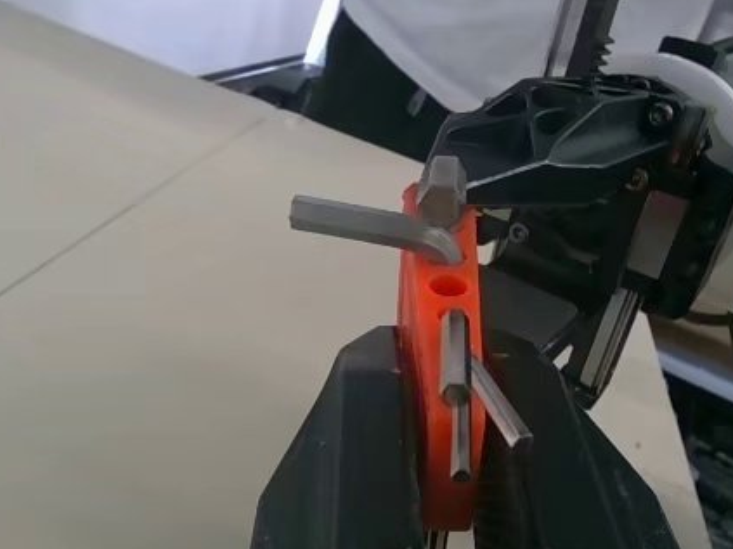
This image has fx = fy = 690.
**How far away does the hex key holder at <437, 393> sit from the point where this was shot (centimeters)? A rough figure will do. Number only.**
7

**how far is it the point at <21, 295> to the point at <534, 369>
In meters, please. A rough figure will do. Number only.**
0.34

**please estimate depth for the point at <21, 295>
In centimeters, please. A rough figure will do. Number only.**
35

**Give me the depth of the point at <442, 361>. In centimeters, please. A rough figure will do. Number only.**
8

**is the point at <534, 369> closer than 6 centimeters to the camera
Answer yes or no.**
No.

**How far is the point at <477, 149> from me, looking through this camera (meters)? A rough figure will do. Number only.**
0.13

